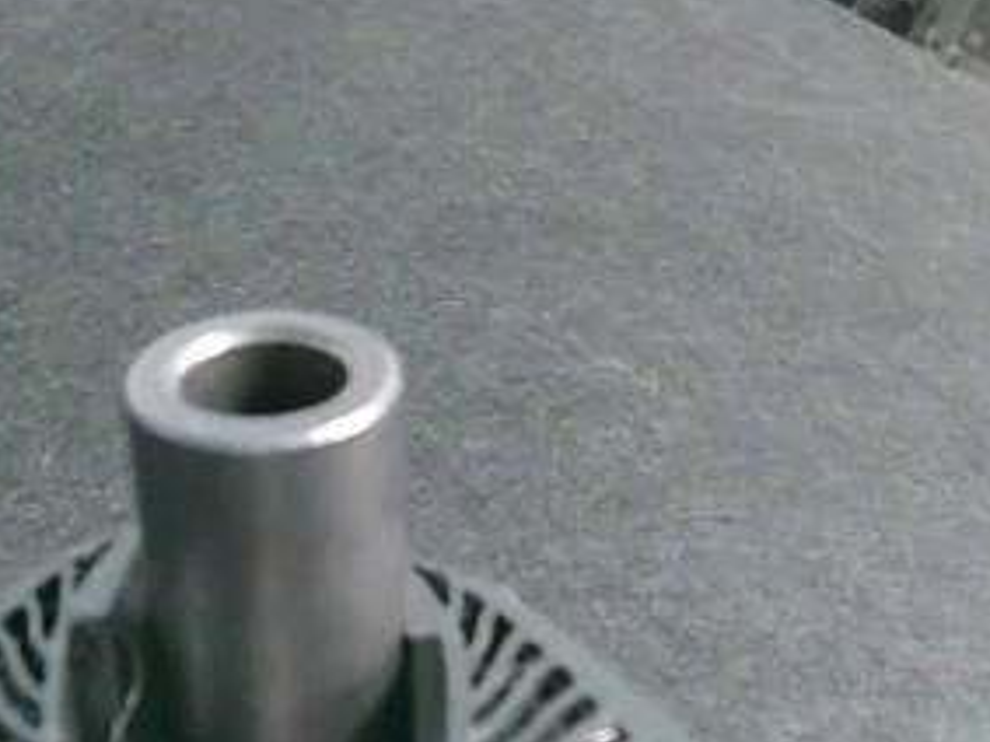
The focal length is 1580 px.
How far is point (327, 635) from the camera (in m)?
0.110
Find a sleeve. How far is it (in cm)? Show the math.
Location: (257, 523)
Opposite edges: (138, 581), (407, 576)
Span in the image = sqrt((407 - 138)^2 + (581 - 576)^2) = 269 px
Real span: about 1.9 cm
Depth = focal length * real span / span in the image = 1580 * 1.9 / 269 = 11.2 cm
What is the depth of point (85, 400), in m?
0.270
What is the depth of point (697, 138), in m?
0.360
